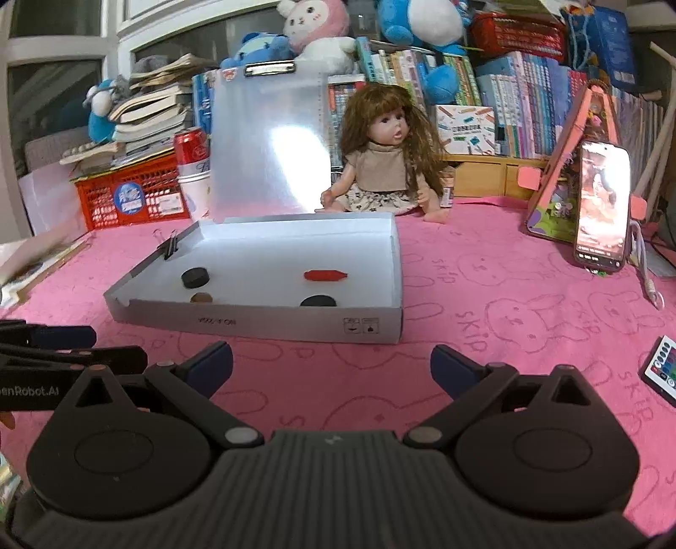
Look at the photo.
- foreground pick, the surface at column 503, row 256 vs the surface at column 190, row 318: surface at column 190, row 318
- viewer distance to the surface at column 113, row 209 (cm): 63.7
- the surface at column 572, row 277 depth from viewpoint (cm): 30.1
